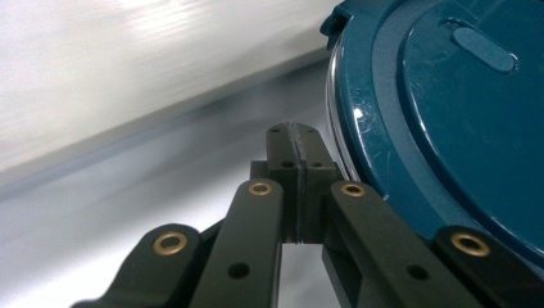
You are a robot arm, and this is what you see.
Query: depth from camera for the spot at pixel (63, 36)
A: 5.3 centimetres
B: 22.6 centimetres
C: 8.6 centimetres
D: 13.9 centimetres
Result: D: 13.9 centimetres
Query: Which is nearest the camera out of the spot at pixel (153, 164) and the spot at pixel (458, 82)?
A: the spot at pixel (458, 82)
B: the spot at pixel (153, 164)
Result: A: the spot at pixel (458, 82)
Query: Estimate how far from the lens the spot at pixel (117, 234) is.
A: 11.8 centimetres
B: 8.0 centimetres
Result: A: 11.8 centimetres
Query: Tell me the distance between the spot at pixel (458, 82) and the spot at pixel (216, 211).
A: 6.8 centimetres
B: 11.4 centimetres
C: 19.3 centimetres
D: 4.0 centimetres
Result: B: 11.4 centimetres
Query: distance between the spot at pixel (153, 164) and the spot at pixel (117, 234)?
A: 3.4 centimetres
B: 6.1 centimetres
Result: A: 3.4 centimetres
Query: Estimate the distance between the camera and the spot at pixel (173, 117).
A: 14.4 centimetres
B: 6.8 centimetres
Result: A: 14.4 centimetres
